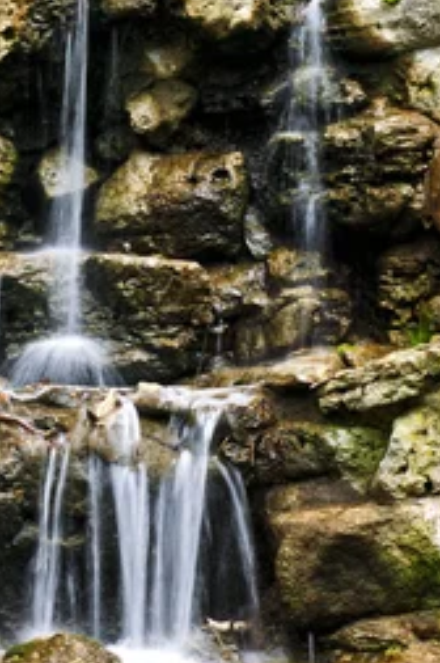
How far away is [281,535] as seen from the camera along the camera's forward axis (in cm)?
1331

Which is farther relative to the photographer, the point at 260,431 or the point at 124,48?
the point at 124,48

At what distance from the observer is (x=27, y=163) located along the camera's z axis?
17.0 meters

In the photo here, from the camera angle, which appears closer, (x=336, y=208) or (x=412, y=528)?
(x=412, y=528)

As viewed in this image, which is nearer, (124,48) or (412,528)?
(412,528)

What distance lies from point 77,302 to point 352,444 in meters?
3.14

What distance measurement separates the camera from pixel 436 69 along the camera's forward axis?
16.9 m

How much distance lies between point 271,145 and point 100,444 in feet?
14.0

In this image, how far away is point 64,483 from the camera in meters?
13.5

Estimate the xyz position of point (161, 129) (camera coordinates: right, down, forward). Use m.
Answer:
(-0.54, -1.84, 16.90)

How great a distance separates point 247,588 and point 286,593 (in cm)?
60

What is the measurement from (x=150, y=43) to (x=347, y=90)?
6.08 feet

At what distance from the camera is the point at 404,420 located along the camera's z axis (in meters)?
13.7

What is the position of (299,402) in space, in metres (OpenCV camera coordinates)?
(0.62, 0.55, 14.30)

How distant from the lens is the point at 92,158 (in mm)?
17122

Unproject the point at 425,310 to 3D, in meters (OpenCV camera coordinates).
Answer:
(1.78, -0.18, 16.00)

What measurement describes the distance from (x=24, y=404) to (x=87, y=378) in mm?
1293

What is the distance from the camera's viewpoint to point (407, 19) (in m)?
17.0

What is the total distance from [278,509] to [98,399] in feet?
5.40

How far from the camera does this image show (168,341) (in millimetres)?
15535

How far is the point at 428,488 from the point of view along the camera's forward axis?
43.9 feet
